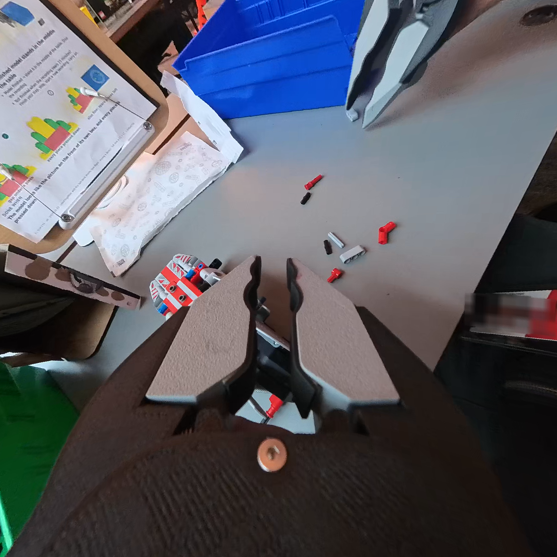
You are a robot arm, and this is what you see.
<question>In the actual world, the blue bin at x=267, y=67 is how far from the red angled connector at x=386, y=233?</question>
<answer>about 30.0 cm</answer>
<question>From where this photo was taken, how far away is the wooden board at x=160, y=124?</question>
<answer>about 42.6 cm</answer>
<question>What's the z-distance of the blue bin at x=267, y=67 from the camera?</question>
<answer>about 35.1 cm</answer>
<question>What's the range from the camera to the torn paper bag at x=159, y=195?</question>
<answer>about 40.3 cm</answer>
<question>Is the black pin at x=305, y=198 less than 17 cm from the camera?</question>
<answer>no</answer>
